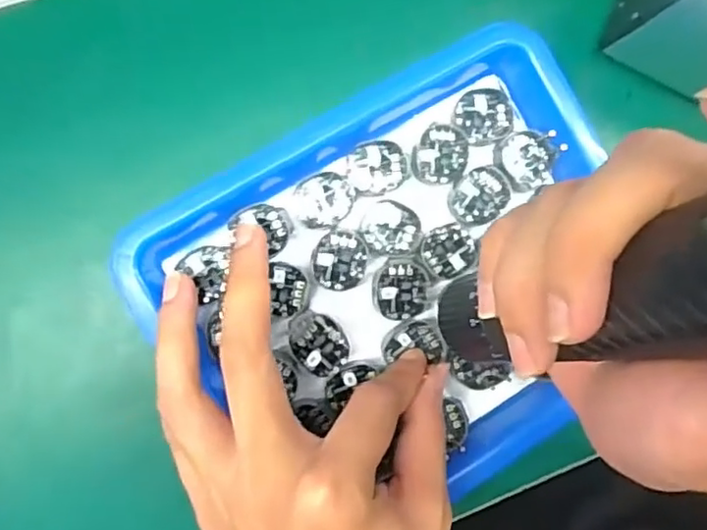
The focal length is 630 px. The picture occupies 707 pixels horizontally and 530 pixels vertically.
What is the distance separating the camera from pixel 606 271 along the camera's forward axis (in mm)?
149

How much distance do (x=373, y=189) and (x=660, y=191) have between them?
6.15 inches

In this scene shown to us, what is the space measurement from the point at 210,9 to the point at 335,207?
5.04 inches

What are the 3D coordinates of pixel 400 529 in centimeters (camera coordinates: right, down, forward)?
(1.6, 9.3, 22.2)

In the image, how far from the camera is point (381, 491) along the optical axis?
241 mm

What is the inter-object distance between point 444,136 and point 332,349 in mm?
111

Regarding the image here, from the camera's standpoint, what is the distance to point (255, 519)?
224 millimetres

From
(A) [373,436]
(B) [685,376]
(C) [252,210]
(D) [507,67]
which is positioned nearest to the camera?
(B) [685,376]

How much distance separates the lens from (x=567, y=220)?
0.504 feet

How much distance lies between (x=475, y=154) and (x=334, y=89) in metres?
0.097

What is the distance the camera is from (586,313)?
15.2 cm

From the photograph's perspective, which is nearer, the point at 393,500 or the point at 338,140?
the point at 393,500

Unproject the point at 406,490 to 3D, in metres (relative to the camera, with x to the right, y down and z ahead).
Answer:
(0.020, 0.087, 0.243)

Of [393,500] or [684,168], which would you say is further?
[393,500]

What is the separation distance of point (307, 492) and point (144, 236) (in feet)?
0.410

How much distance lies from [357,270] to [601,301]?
0.483 feet

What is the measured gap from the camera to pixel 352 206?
0.287 meters

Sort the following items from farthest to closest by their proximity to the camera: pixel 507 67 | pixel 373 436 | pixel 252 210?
pixel 507 67, pixel 252 210, pixel 373 436

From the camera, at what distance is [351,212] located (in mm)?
287

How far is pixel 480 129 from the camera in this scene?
0.296 metres

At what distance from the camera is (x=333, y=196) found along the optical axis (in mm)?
286

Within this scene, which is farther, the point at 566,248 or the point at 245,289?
the point at 245,289

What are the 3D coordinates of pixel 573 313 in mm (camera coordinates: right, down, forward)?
(53, 12, 152)
